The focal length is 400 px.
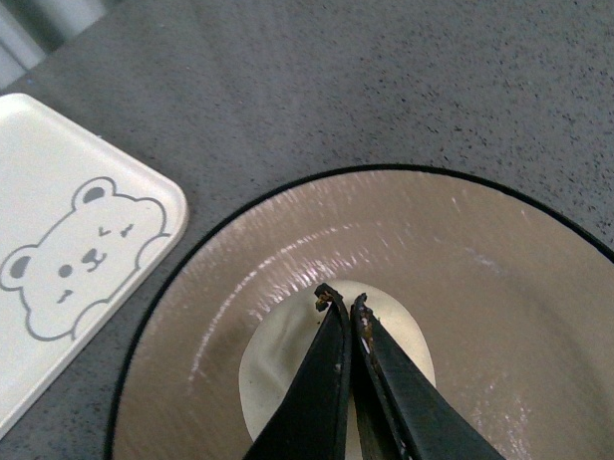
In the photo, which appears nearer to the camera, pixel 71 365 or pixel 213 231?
pixel 213 231

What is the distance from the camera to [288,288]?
20.4cm

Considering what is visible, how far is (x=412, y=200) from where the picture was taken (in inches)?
7.79

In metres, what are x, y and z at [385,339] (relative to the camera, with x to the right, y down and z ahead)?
(0.016, 0.023, 0.083)

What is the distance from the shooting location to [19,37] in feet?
1.305

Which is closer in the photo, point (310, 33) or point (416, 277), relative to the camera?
point (416, 277)

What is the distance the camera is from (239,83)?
33.8cm

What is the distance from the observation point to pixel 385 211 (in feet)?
0.663

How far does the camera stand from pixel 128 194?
29.4 centimetres

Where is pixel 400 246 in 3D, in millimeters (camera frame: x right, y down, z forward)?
(47, 8, 200)

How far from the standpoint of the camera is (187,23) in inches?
15.96

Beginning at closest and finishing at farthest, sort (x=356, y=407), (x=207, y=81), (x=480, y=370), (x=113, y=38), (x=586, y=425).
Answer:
(x=356, y=407)
(x=586, y=425)
(x=480, y=370)
(x=207, y=81)
(x=113, y=38)

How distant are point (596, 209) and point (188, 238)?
243mm

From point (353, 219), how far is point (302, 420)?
0.149 metres

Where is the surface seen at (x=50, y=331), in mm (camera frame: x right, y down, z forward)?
(-162, 64, 247)

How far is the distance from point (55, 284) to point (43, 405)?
0.079 m

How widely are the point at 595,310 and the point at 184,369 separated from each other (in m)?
0.176

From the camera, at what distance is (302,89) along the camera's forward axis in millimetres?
318

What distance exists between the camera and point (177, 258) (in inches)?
10.09

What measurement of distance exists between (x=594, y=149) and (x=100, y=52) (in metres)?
0.445

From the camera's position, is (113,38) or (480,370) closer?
(480,370)

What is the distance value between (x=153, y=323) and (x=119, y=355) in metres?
0.068

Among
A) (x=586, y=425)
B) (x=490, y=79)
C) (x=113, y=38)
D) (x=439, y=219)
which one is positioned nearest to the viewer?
(x=586, y=425)
